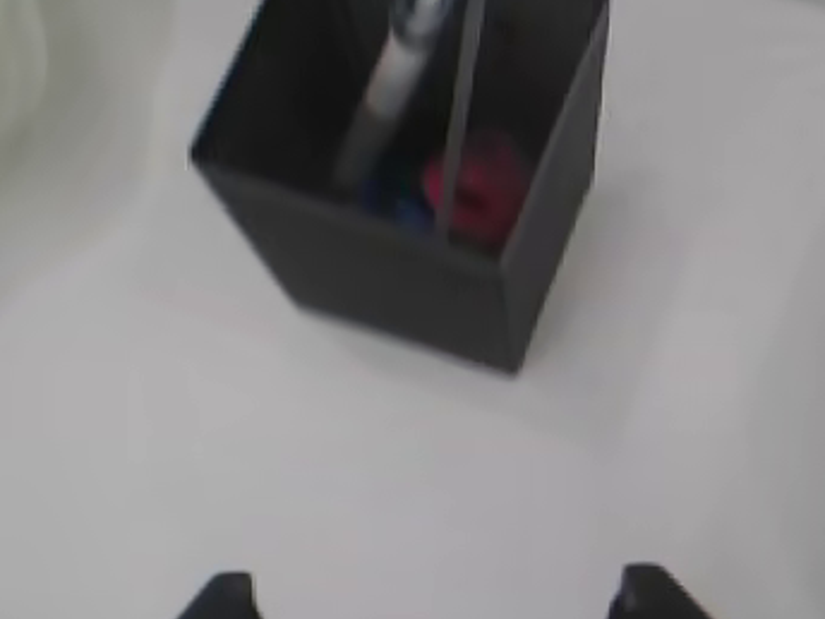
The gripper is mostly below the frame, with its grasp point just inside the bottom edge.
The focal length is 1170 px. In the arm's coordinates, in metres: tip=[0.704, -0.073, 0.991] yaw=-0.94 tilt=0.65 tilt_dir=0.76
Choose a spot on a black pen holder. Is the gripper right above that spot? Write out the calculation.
Black pen holder: at (447, 291)
Going straight down, the gripper lands at: (491, 613)
Gap right in the picture: about -0.007 m
Gap up in the picture: about 0.072 m
Picture right, in the arm's axes = (cos(yaw), sin(yaw)) = (cos(-0.94), sin(-0.94)) = (0.590, -0.808)
Picture up, in the arm's axes = (-sin(yaw), cos(yaw)) = (0.808, 0.590)
Move = gap right * picture right + gap up * picture up = -0.007 * (0.590, -0.808) + 0.072 * (0.808, 0.590) = (0.054, 0.048) m
New position = tip + move = (0.704, -0.073) + (0.054, 0.048) = (0.758, -0.025) m
Distance to move = sqrt(0.054^2 + 0.048^2) = 0.072 m
Lined up (within 0.02 m)? 0.072 >= 0.02, so no
